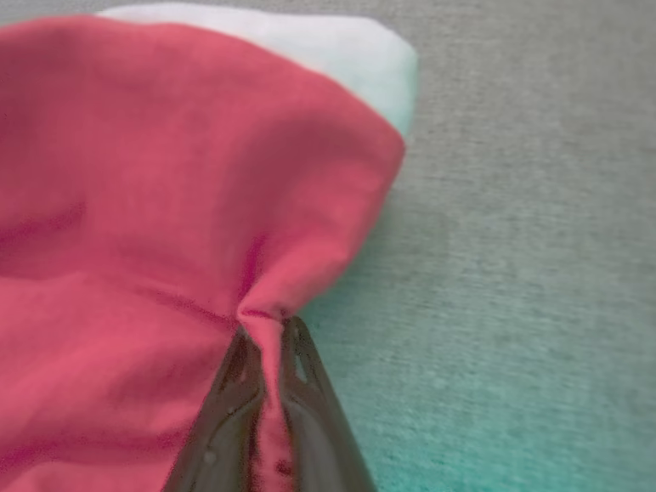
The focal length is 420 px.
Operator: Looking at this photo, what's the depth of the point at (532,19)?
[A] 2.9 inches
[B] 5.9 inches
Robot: B
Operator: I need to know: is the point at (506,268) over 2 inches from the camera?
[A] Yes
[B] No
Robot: A
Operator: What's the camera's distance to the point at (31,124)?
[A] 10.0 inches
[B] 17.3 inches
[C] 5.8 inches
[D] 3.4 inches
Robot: D
